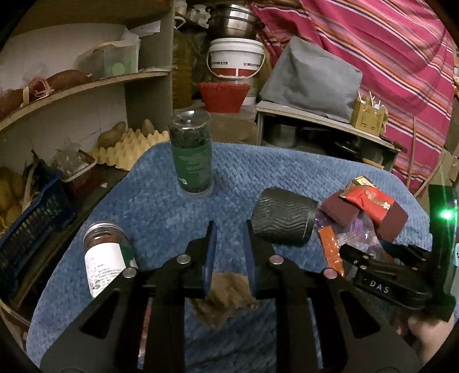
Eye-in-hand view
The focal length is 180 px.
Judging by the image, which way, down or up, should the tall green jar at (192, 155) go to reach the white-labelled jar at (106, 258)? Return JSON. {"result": "down"}
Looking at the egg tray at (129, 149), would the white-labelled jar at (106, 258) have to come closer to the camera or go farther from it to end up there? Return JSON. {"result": "farther"}
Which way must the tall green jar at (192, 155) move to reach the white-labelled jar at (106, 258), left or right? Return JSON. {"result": "left"}
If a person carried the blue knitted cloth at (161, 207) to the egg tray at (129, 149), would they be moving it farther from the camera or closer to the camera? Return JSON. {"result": "farther"}
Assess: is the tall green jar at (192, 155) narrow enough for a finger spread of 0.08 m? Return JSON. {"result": true}
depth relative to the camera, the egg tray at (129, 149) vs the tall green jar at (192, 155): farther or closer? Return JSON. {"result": "farther"}
